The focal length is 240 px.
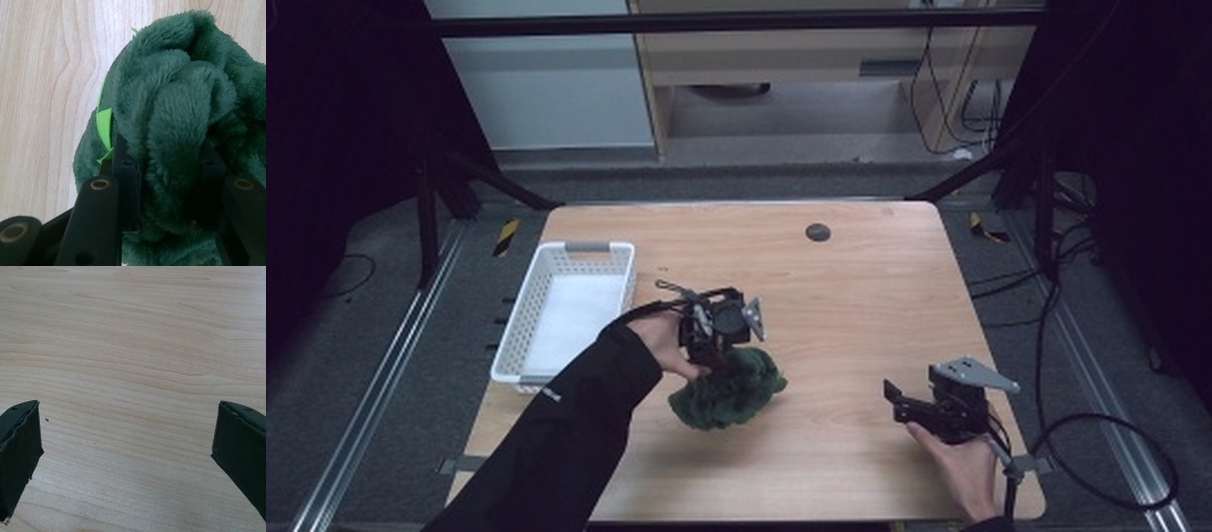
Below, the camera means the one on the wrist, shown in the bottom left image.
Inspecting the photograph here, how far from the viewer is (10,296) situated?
27.0cm

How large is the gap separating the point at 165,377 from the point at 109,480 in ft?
0.294

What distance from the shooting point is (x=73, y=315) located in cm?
24.3

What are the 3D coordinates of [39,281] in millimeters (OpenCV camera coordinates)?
(-118, -150, 292)

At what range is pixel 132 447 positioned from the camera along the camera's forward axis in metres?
0.152

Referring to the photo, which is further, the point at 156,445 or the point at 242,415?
the point at 156,445

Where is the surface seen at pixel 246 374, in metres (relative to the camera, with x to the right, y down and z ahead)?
(0.084, -0.019, 0.190)

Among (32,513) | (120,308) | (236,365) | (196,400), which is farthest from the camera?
(120,308)

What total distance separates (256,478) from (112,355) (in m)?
0.150

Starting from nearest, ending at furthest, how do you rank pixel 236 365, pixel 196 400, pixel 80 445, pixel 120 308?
pixel 80 445, pixel 196 400, pixel 236 365, pixel 120 308

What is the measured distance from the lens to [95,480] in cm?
13.8

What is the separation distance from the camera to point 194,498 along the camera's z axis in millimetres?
134

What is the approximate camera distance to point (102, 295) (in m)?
0.265

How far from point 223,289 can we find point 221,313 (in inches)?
1.75

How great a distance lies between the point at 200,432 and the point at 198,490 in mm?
37

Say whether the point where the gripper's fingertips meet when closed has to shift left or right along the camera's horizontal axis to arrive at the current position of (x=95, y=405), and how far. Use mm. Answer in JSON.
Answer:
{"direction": "left", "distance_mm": 23}

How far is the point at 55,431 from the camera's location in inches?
6.21

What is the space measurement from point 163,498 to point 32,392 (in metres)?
0.119

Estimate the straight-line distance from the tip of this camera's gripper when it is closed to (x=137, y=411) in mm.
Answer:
56

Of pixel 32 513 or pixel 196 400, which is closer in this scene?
pixel 32 513

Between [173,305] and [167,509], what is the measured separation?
0.643ft

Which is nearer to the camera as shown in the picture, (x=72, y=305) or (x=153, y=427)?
(x=153, y=427)

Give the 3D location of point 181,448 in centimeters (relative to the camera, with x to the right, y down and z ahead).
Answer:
(2.9, 3.0, 15.2)

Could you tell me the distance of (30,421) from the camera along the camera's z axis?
3.15 inches

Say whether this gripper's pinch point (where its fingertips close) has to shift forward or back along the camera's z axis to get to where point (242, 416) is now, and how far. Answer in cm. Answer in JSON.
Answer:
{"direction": "back", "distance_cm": 2.7}

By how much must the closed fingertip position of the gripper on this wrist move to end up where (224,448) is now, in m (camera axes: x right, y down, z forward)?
(0.038, 0.012, -0.017)

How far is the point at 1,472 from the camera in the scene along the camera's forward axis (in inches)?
2.36
